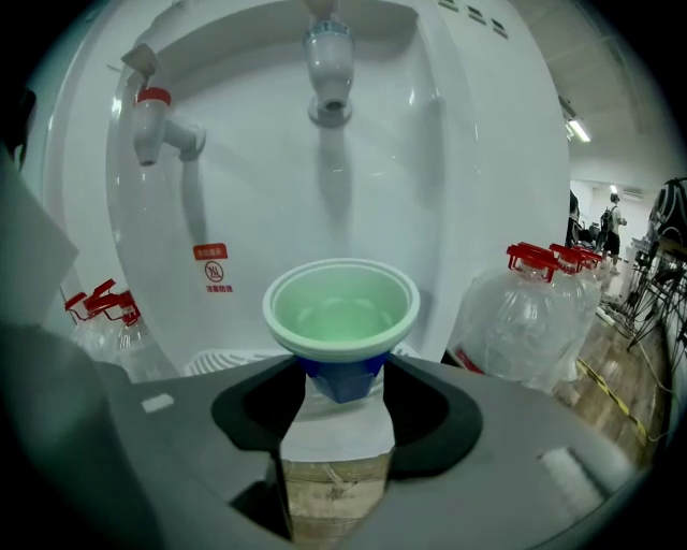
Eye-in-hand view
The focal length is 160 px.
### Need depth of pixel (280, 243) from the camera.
That's 11.2 centimeters.

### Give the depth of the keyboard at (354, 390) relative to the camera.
There isn't a keyboard in this view.

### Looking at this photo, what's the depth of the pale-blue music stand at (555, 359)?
I don't see the pale-blue music stand anywhere in the frame.

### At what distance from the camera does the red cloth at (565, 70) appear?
I'd need a view that shows the red cloth, and this one doesn't.

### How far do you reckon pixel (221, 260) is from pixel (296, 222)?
The distance is about 6.9 centimeters.

